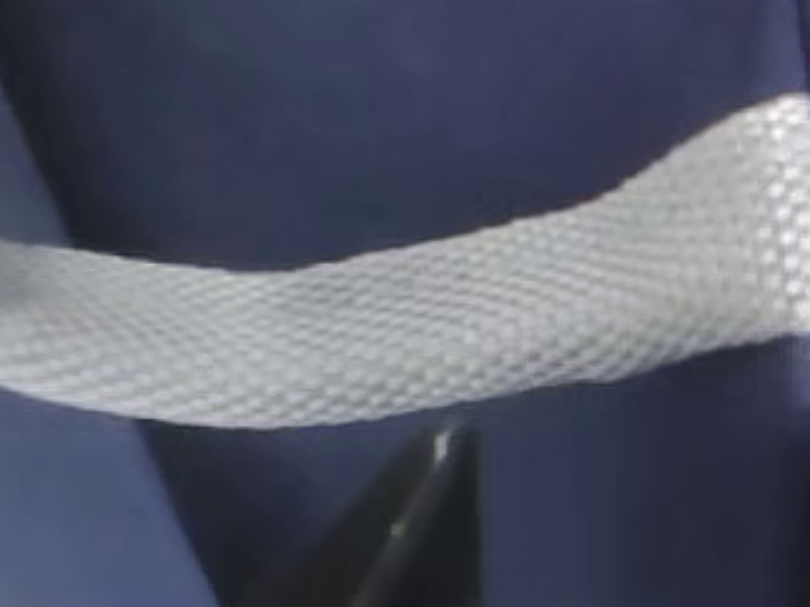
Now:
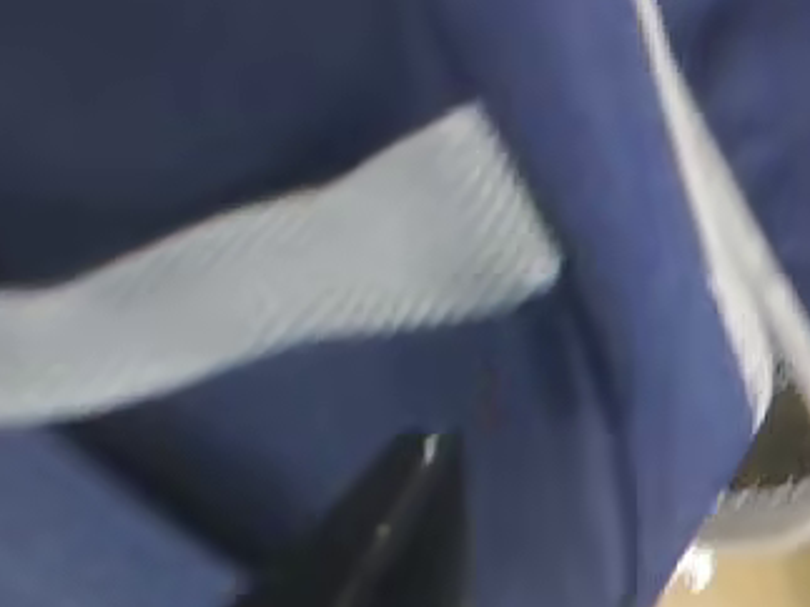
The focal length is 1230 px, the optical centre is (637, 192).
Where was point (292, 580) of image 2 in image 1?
on the gripper
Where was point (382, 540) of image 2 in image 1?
on the gripper
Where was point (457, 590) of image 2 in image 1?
on the gripper
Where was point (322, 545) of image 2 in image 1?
on the gripper
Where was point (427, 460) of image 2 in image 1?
on the gripper
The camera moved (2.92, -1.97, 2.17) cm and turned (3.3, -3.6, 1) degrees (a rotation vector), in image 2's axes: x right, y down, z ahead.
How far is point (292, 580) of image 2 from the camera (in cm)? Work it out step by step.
In image 1: it moves with the camera, so can't triangulate
Depth: about 8.7 cm
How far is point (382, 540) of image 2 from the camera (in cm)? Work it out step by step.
In image 1: it moves with the camera, so can't triangulate
Depth: about 9.2 cm
